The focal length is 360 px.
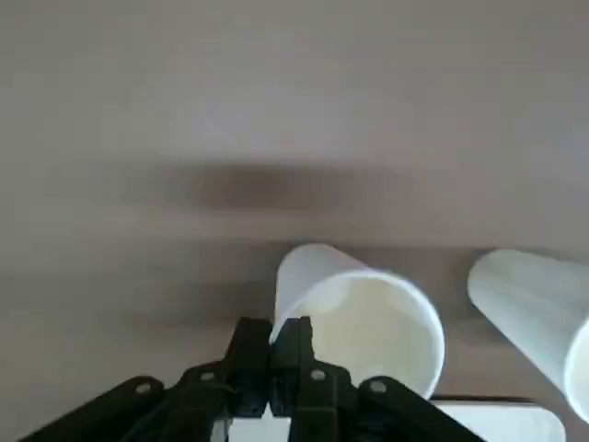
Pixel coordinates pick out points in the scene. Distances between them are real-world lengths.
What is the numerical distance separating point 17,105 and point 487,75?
304 millimetres

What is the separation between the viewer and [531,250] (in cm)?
26.6

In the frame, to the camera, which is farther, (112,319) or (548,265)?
(112,319)

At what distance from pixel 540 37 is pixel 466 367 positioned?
24.5 cm

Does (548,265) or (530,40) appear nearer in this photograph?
(548,265)

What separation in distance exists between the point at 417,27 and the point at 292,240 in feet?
0.538

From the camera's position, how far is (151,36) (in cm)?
21.8

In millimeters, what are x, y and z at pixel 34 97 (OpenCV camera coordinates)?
(-162, -79, 218)

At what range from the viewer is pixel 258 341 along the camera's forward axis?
4.98 inches

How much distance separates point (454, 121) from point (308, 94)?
0.336ft

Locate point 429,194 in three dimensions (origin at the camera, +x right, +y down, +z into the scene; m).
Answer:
(0.093, -0.021, 0.252)

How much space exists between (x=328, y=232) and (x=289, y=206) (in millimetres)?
33

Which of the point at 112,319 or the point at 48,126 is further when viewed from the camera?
the point at 112,319

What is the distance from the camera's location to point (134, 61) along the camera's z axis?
0.720ft

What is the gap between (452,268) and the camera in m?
0.263

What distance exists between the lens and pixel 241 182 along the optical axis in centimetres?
23.8

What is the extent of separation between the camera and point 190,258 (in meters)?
0.244

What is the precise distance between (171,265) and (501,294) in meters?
0.217

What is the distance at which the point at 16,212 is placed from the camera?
0.749ft

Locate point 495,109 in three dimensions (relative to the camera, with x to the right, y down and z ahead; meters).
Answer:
(0.138, -0.081, 0.246)

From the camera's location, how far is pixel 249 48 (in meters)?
0.225
